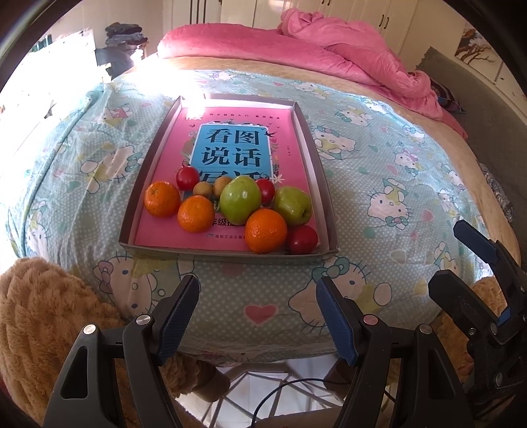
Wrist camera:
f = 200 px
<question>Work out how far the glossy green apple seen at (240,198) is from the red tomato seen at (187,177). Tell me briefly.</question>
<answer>I'd say 7.8 centimeters.</answer>
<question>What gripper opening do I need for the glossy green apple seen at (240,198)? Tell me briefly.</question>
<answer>4.5 centimeters or so.</answer>
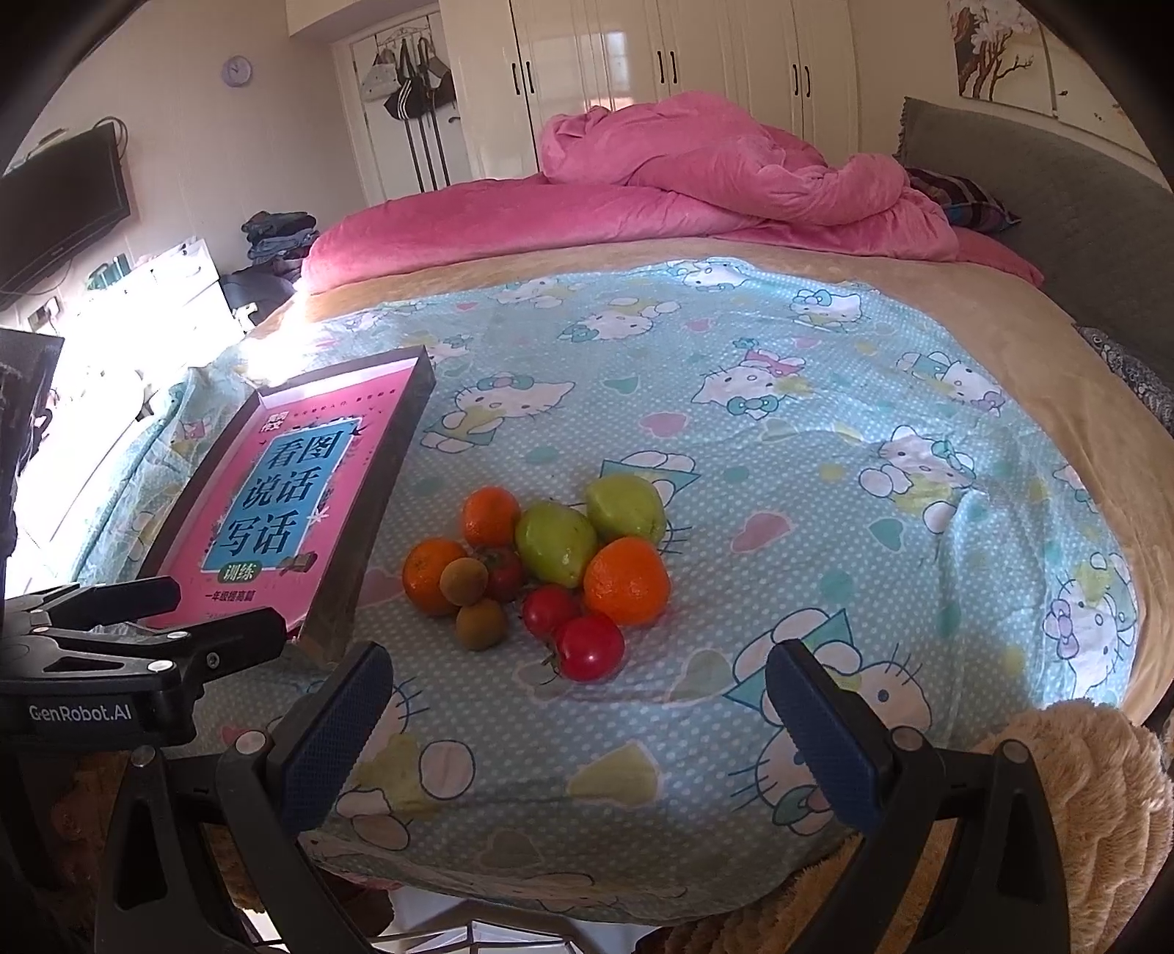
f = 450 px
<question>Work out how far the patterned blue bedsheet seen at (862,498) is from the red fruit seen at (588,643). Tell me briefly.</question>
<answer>I'd say 19.1 centimeters.</answer>
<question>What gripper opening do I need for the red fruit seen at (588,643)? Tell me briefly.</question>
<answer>2.9 centimeters or so.</answer>
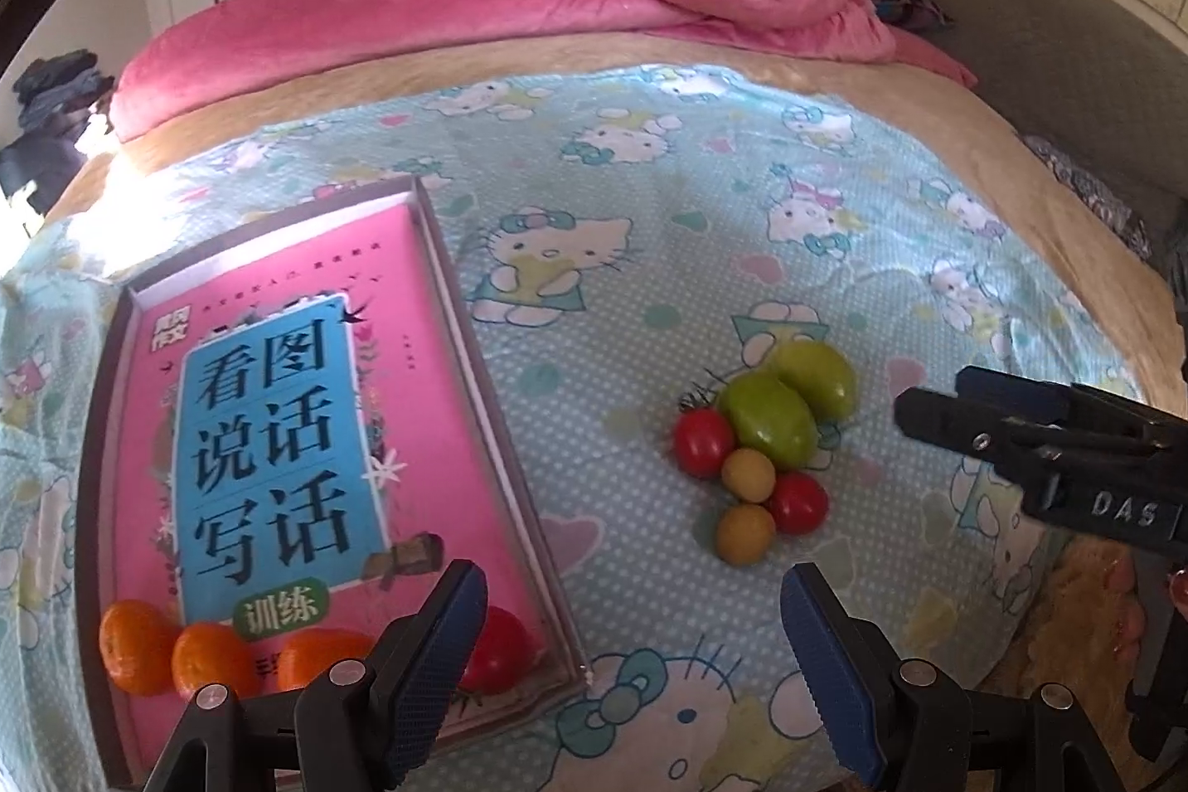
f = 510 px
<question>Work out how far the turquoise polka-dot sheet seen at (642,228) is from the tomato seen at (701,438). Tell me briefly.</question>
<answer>I'd say 17.2 centimeters.</answer>
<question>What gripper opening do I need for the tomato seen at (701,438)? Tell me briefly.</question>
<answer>2.7 centimeters or so.</answer>
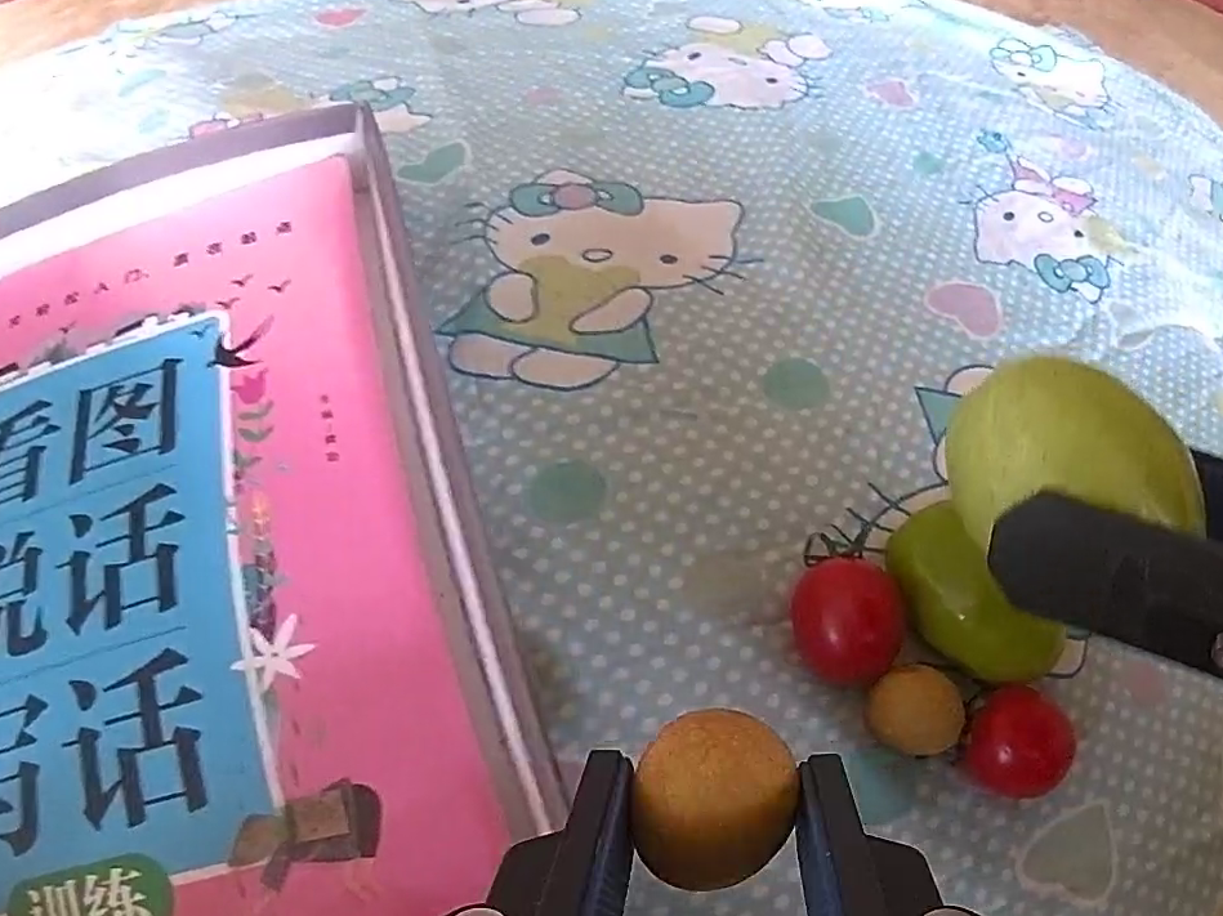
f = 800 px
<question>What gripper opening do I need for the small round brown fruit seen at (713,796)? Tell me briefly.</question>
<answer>2.4 centimeters or so.</answer>
